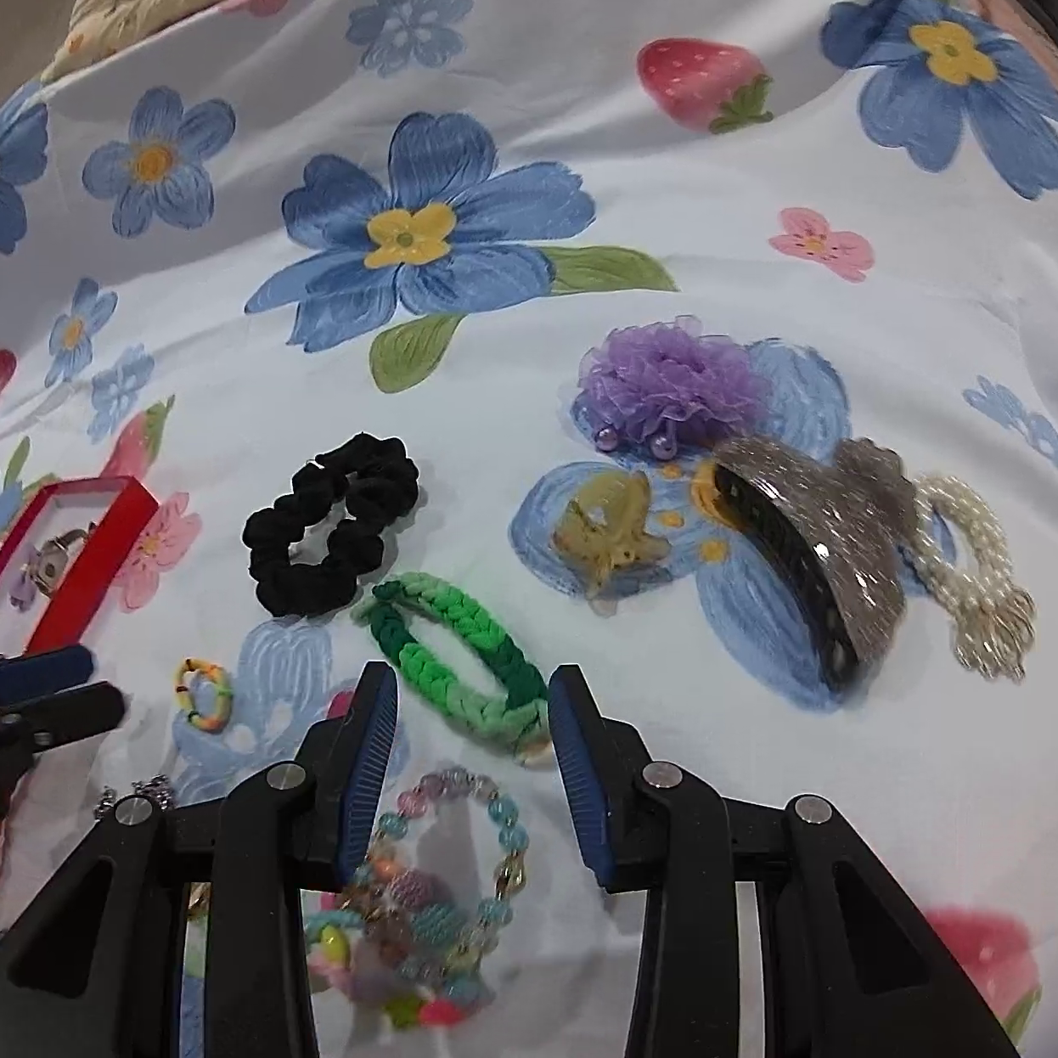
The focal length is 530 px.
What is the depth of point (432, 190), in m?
0.371
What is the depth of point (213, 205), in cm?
38.3
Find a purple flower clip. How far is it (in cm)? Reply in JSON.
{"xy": [661, 386], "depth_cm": 19.2}
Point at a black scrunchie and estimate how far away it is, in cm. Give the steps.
Position in the image: (369, 475)
Endpoints: (258, 598), (407, 457)
Span in pixels = √((407 - 258)² + (598 - 457)²) = 205 px
Actual span ≈ 8.5 cm
Distance = focal length · actual span / span in pixels = 530 · 8.5 / 205 = 22.0 cm
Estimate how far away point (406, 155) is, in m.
0.359
